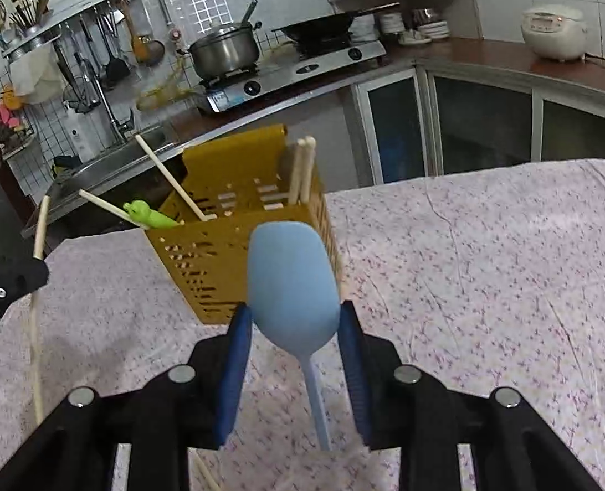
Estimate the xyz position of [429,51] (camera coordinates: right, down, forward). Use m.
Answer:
(0.549, -0.812, 1.203)

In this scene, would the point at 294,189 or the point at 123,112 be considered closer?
the point at 294,189

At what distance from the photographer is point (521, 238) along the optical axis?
0.318m

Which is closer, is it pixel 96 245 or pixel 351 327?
pixel 351 327

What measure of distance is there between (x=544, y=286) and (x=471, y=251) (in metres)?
0.090

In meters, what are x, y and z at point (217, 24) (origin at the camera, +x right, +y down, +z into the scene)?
(-0.373, -0.974, 1.243)

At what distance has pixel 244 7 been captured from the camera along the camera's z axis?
1.259m

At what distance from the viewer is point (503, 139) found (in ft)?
3.307

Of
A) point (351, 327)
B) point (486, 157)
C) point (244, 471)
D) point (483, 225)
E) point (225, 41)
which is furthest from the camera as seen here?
point (486, 157)

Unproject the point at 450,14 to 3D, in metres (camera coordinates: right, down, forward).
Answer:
(0.787, -1.183, 1.353)

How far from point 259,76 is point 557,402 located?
1103 millimetres

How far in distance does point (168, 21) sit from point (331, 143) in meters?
0.875

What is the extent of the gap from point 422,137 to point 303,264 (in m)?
1.396

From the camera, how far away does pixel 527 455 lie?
4.9cm

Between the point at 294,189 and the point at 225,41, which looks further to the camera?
the point at 225,41

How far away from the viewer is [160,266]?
1.466ft

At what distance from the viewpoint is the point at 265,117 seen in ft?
3.463

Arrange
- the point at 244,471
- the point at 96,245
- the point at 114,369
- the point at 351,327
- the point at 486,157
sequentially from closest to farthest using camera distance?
the point at 351,327
the point at 244,471
the point at 114,369
the point at 96,245
the point at 486,157

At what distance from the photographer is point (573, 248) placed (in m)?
0.285

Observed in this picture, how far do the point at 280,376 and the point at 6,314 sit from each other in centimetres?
53.8

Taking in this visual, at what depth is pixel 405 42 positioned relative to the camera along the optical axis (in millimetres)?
1406

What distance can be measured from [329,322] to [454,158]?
54.91 inches

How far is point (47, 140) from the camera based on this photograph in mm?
1132
